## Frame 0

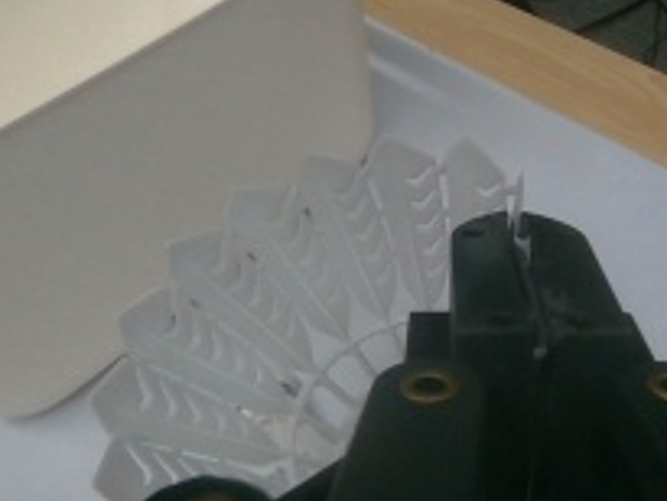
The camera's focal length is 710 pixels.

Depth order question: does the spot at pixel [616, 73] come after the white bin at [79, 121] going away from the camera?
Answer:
Yes
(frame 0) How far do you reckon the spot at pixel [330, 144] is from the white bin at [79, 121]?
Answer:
14.0cm
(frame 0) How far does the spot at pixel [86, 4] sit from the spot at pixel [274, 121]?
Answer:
17.6cm
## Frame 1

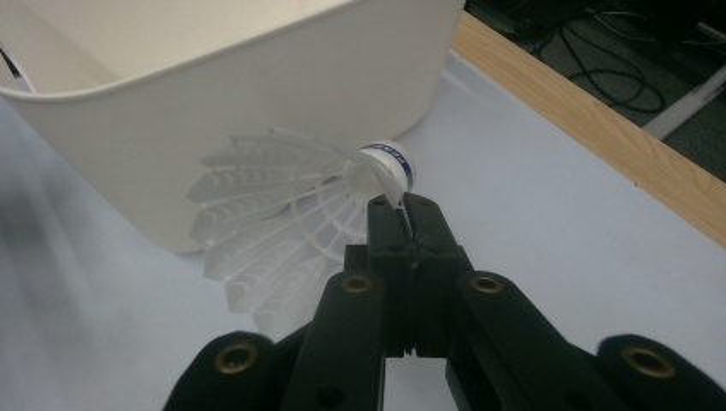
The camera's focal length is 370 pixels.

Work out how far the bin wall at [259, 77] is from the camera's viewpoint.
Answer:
16.0cm
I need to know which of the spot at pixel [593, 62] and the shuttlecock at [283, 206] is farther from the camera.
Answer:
The spot at pixel [593, 62]
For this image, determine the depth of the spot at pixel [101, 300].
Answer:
23.0cm
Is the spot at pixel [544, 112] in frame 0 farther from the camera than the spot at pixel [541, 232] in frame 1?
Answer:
Yes
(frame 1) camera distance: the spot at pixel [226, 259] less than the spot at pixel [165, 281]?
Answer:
Yes
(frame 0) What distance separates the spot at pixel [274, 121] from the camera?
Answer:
32.6cm
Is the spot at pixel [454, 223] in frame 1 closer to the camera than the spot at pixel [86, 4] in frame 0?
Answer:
Yes
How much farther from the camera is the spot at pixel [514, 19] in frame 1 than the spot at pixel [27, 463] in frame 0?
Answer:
118.4cm
